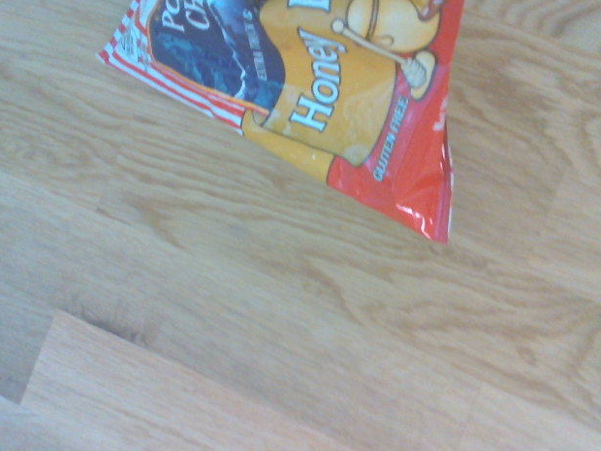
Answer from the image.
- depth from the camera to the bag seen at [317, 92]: 23.1 centimetres
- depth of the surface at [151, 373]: 27.7 centimetres
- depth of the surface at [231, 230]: 27.7 centimetres
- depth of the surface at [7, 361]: 28.6 centimetres
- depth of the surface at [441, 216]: 23.4 centimetres
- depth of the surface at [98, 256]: 28.3 centimetres
